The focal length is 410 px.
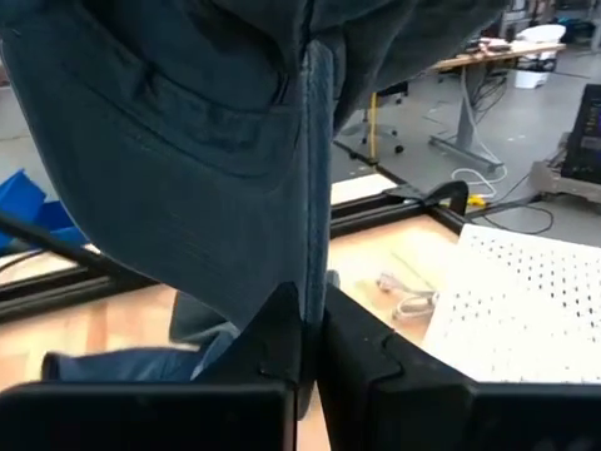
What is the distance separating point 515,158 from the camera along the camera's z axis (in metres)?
3.098

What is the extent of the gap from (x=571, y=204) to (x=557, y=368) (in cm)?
260.0

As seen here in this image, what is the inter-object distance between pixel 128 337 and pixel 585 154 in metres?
2.570

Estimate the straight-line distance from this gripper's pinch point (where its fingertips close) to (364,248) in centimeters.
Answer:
54.6

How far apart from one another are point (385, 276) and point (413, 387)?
0.542 metres

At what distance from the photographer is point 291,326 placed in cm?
7.6

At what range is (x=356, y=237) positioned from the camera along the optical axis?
67.6 centimetres

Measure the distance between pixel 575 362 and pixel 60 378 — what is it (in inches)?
16.60

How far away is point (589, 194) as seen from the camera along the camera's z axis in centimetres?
236.0

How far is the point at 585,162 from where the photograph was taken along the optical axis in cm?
232.7

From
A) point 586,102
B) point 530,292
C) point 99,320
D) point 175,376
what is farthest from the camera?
point 586,102

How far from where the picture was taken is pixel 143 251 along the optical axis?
160mm

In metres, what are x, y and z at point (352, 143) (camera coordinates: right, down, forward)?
(0.425, -0.686, 3.456)

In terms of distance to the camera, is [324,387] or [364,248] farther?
[364,248]

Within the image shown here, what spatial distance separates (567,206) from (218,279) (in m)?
2.797

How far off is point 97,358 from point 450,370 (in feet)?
1.463

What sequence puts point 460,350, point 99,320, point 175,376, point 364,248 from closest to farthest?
point 460,350 → point 175,376 → point 99,320 → point 364,248

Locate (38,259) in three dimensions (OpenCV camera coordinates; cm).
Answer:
(-43.1, 5.7, 62.3)

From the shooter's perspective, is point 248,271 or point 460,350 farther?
point 460,350

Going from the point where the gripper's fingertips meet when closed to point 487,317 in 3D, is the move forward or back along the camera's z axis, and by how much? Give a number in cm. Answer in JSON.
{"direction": "forward", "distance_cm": 20.8}

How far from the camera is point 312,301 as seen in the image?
8.7cm

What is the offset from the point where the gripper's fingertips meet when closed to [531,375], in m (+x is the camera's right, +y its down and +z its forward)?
(0.148, 0.077, 0.163)

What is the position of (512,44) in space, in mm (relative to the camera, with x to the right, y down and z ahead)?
(1358, -1165, 2737)

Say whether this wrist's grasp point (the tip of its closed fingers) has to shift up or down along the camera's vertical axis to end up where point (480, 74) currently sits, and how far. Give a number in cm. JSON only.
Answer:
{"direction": "up", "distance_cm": 99.3}

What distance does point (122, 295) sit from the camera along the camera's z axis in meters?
0.558

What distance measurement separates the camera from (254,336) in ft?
0.233
